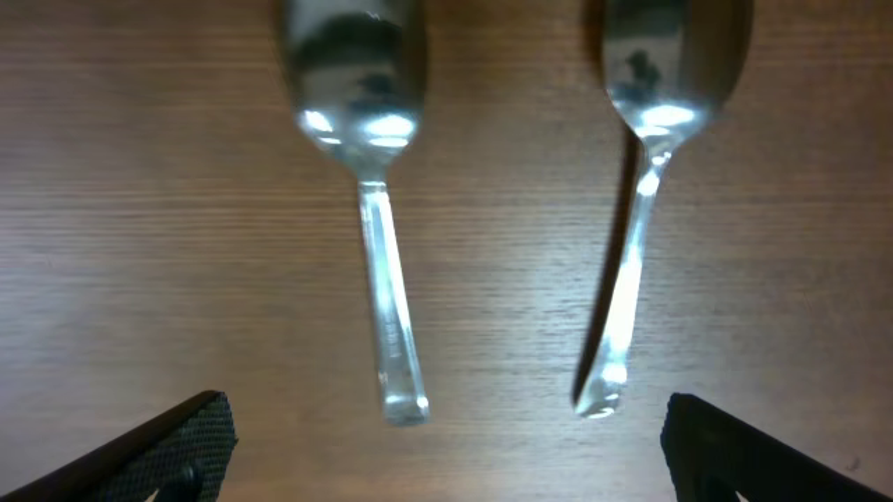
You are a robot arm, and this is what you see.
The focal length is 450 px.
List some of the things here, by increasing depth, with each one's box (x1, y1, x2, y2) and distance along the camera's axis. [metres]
1. silver metal spoon: [575, 0, 752, 417]; 0.134 m
2. silver metal spoon: [280, 0, 430, 425]; 0.135 m

